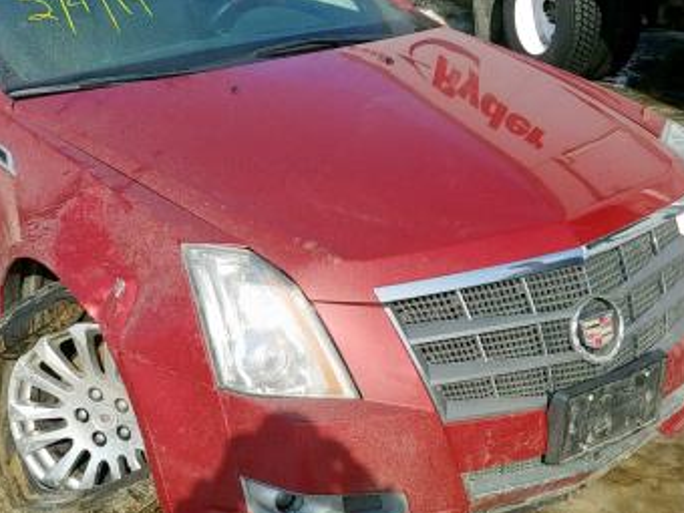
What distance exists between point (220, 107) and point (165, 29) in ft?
2.21

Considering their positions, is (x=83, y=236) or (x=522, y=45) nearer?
(x=83, y=236)

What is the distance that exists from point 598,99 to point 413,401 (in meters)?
1.44

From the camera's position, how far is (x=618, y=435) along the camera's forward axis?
3.02 meters

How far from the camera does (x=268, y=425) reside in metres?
2.69

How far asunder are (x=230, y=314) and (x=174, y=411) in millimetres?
261

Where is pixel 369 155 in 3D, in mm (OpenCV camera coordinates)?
(66, -250, 3151)

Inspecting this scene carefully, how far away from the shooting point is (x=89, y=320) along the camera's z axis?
3118 millimetres

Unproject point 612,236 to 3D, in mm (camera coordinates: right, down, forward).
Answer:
(626, -46, 2998)

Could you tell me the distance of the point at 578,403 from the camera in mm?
2883

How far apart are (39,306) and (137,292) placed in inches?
16.6

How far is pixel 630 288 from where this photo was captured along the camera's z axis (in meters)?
3.03

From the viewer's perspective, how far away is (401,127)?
3.31 m

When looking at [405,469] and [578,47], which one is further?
[578,47]

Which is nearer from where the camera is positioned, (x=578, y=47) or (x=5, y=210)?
(x=5, y=210)

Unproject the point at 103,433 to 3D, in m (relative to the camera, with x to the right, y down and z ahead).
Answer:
(-0.62, 0.46, 3.21)

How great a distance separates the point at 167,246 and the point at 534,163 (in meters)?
0.94

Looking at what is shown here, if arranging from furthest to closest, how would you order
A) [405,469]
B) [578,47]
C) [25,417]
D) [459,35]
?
[578,47]
[459,35]
[25,417]
[405,469]

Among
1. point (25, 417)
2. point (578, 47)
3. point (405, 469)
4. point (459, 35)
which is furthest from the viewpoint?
point (578, 47)

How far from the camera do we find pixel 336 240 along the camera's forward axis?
2791 mm

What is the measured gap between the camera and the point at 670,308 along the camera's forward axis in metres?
3.18

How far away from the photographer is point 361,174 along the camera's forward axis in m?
3.06

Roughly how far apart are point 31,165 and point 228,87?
0.61 metres
